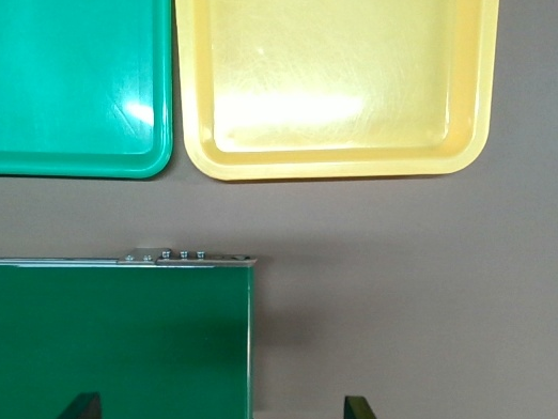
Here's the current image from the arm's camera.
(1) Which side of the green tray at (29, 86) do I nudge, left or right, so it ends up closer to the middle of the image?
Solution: left
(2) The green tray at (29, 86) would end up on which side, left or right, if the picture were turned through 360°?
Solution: left
